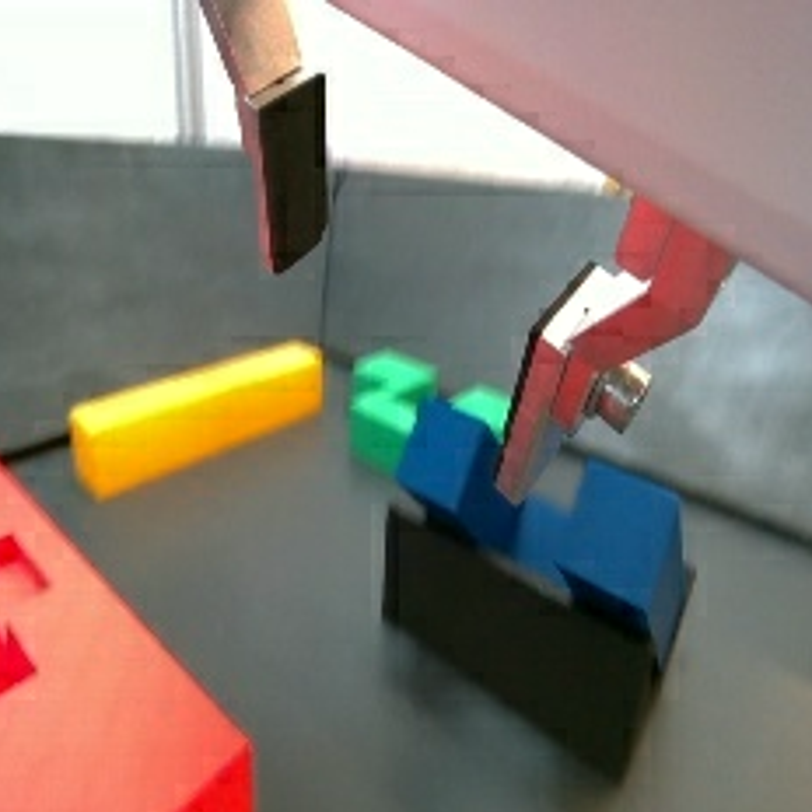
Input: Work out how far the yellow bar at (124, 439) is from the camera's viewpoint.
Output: 35.6 centimetres
